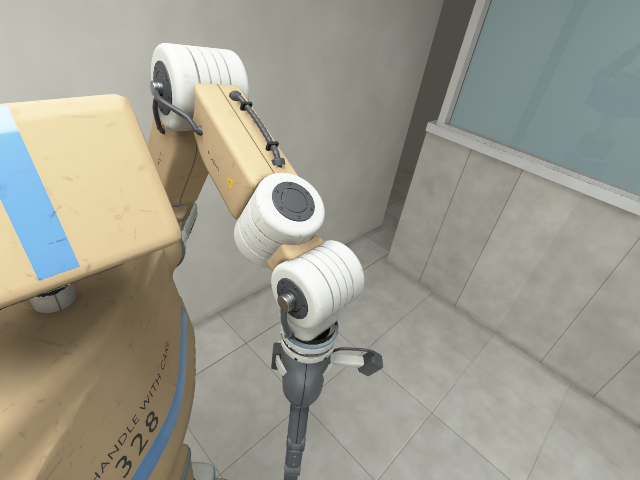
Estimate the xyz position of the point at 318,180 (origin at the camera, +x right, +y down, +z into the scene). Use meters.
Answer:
(-0.009, -0.354, 2.177)

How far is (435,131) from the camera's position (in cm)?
207.0

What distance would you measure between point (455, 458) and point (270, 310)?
119.1cm

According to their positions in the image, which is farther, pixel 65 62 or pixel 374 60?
pixel 374 60

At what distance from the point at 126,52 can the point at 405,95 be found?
1.738m

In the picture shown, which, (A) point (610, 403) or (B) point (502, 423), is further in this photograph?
(A) point (610, 403)

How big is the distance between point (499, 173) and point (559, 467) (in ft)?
4.632

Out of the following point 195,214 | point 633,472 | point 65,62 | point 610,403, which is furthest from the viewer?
point 610,403

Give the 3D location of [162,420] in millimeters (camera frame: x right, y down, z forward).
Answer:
(-204, 234, 474)

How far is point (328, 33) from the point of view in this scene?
1.678 meters

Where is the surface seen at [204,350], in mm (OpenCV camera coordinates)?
(-601, 575, 1905)

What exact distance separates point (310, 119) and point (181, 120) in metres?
1.560

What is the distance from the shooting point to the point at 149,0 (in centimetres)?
111.9

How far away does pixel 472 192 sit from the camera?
2062mm

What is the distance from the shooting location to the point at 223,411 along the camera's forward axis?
5.454 feet

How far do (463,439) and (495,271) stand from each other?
928 mm

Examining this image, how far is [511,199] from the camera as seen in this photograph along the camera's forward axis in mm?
1926

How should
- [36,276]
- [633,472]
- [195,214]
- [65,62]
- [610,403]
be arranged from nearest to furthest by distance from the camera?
1. [36,276]
2. [195,214]
3. [65,62]
4. [633,472]
5. [610,403]

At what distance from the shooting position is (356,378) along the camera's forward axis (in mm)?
1889

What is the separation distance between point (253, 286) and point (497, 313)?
4.887 feet

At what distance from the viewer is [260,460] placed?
151.9 centimetres

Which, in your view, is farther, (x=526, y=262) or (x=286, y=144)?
(x=526, y=262)

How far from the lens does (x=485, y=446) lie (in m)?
1.691
